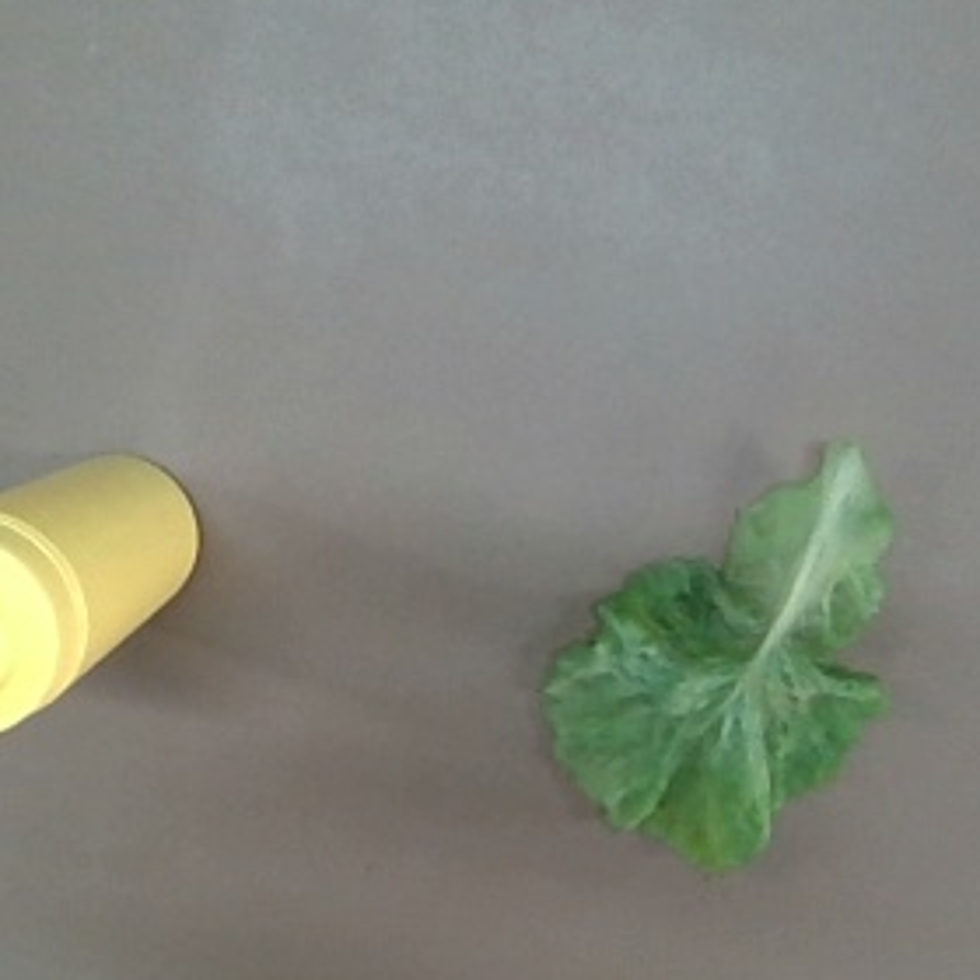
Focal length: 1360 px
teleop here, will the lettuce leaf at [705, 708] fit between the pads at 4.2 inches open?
no
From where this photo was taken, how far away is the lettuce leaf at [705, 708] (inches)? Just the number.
20.5
